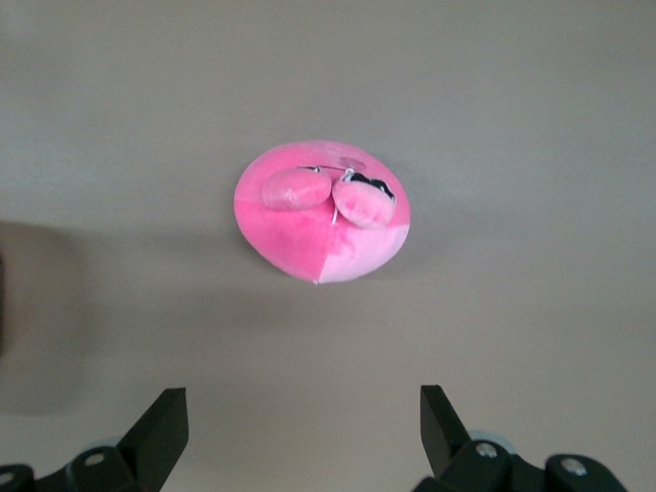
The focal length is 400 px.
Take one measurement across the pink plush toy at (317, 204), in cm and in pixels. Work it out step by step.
True size ≈ 16.3 cm
Endpoints: (266, 153), (379, 266)
Size in the image = √((379 − 266)² + (266 − 153)²) = 160 px
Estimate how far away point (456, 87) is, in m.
0.479
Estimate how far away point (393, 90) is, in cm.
48.0
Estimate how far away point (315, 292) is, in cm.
51.0
